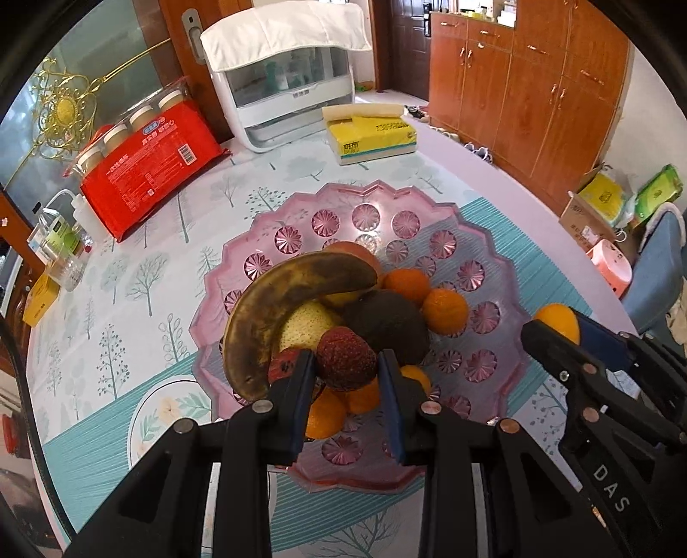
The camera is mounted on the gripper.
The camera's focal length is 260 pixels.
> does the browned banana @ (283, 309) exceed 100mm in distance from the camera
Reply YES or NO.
YES.
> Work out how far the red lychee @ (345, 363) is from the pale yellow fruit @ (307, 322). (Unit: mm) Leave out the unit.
74
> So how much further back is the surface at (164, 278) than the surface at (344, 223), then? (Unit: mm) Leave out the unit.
46
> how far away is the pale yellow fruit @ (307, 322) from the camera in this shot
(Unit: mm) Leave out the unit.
181
